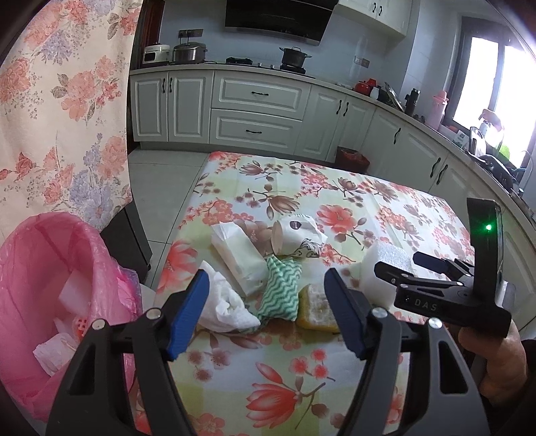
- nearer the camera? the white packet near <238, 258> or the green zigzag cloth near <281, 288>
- The green zigzag cloth
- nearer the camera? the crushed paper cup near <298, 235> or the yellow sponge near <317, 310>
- The yellow sponge
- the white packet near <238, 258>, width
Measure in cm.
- 4.2 centimetres
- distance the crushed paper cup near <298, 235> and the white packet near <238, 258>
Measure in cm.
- 7.5 centimetres
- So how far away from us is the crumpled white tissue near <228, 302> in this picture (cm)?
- 17.8 centimetres
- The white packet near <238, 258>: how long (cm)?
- 9.5 centimetres
